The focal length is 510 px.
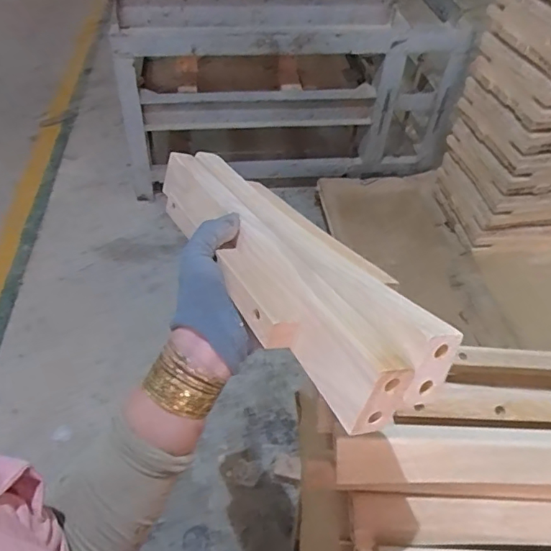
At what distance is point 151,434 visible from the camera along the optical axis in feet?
1.226

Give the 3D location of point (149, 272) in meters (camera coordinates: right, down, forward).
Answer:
(-0.499, -0.011, 1.973)

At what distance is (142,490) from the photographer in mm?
376

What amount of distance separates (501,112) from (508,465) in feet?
5.016

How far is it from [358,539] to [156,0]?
69.20 inches

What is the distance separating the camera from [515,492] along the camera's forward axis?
0.517 m

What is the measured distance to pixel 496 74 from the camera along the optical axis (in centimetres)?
171.0

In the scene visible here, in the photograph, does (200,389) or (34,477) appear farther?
(200,389)

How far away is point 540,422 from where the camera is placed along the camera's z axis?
0.514 metres

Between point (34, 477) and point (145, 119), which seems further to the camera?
point (145, 119)

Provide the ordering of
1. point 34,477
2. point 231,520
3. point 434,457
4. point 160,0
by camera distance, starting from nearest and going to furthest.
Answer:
point 34,477 < point 434,457 < point 231,520 < point 160,0

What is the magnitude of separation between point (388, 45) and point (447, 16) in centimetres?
26.6

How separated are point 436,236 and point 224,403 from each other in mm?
1034

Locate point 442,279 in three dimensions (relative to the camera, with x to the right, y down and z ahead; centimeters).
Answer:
(59.5, 1.1, 185.4)

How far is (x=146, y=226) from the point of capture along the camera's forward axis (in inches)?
83.49

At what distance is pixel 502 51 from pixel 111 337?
5.394 feet

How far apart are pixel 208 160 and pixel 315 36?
144.5cm

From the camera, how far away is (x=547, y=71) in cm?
150.3

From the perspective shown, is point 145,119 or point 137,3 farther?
point 145,119

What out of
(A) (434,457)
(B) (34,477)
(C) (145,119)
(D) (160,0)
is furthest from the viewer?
(C) (145,119)

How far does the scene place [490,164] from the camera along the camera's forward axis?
182.1 cm

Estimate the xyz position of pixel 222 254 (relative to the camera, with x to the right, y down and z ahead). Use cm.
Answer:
(-4.4, -1.8, 41.1)

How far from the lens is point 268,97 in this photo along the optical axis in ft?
6.521
